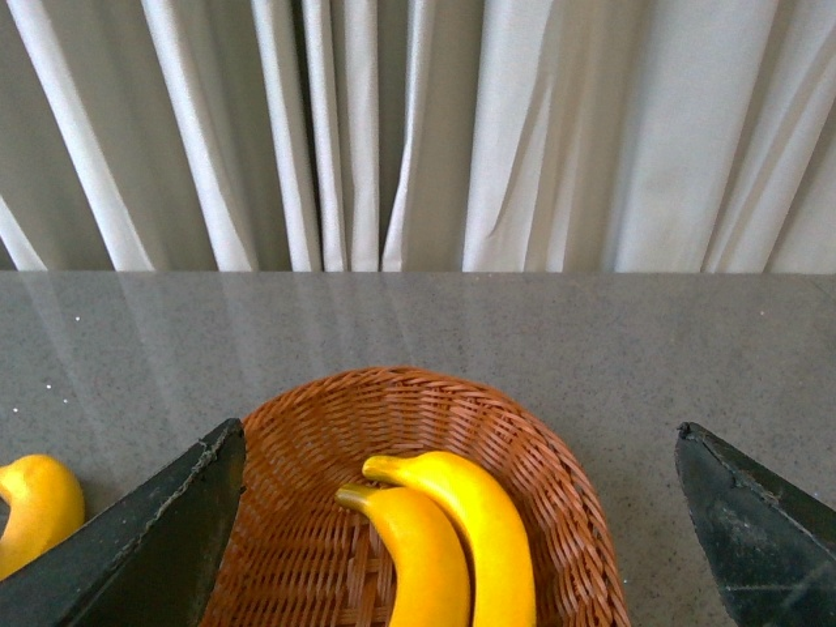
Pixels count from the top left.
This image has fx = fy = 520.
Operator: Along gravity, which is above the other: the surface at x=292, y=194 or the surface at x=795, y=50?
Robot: the surface at x=795, y=50
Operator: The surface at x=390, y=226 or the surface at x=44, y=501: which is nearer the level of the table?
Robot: the surface at x=44, y=501
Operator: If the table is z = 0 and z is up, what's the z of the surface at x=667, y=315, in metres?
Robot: 0.000 metres
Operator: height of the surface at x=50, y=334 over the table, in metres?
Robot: 0.000 metres
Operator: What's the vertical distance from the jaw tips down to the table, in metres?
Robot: 0.231 metres
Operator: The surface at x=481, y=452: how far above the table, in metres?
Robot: 0.032 metres
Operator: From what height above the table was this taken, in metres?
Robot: 0.305 metres
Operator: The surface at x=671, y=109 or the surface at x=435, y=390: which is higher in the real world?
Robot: the surface at x=671, y=109
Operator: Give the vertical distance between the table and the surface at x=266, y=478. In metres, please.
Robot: 0.034 metres
